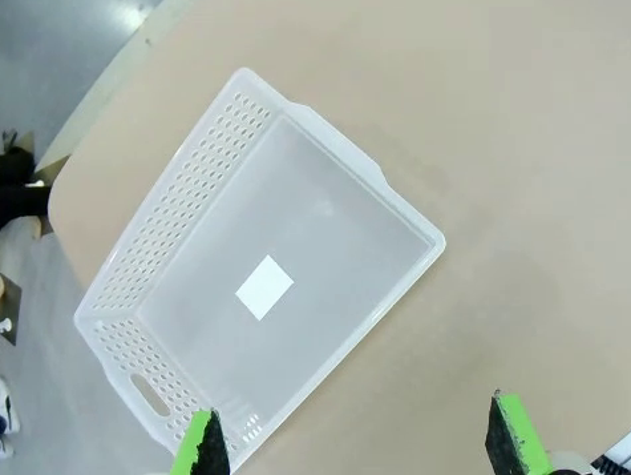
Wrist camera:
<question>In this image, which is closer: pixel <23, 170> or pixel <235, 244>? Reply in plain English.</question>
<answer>Pixel <235, 244>, by the look of it.</answer>
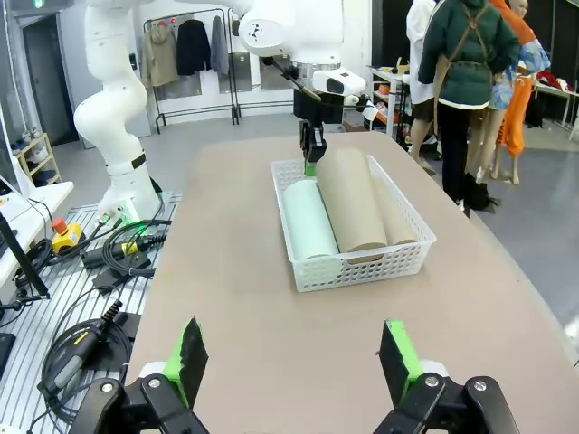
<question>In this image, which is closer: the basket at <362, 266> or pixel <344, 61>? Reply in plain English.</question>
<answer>The basket at <362, 266>, by the look of it.</answer>
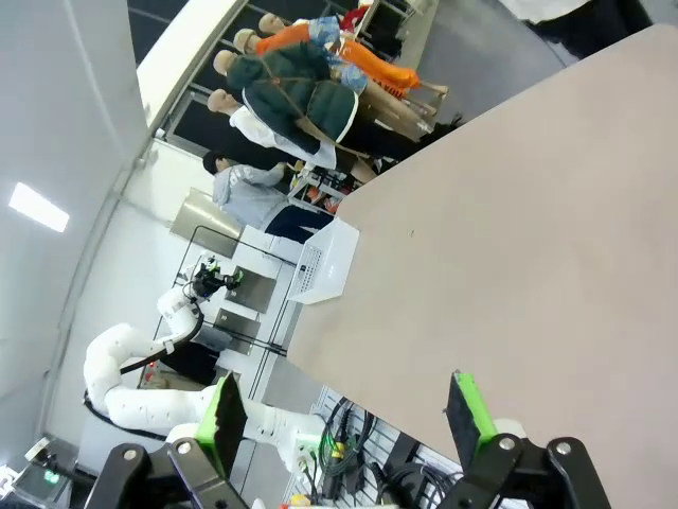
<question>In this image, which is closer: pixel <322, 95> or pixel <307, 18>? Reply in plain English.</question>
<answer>Pixel <322, 95>, by the look of it.</answer>
